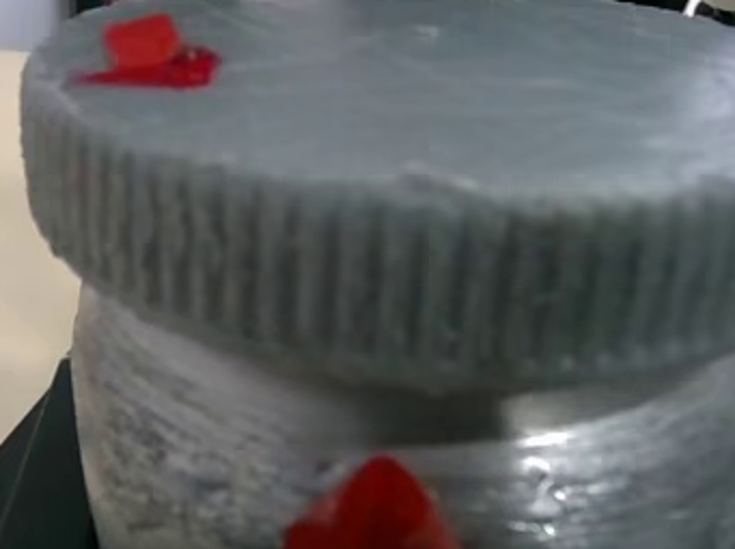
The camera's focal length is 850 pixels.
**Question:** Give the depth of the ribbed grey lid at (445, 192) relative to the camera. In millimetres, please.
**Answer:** Around 52 mm

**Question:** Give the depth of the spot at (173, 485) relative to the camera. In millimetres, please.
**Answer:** Around 56 mm

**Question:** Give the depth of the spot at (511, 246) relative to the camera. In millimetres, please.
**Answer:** Around 52 mm

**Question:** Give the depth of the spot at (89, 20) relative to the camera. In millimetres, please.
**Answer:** Around 73 mm

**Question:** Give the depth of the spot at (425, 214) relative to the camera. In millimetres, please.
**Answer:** Around 51 mm

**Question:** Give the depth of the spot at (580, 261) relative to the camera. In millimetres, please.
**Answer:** Around 53 mm

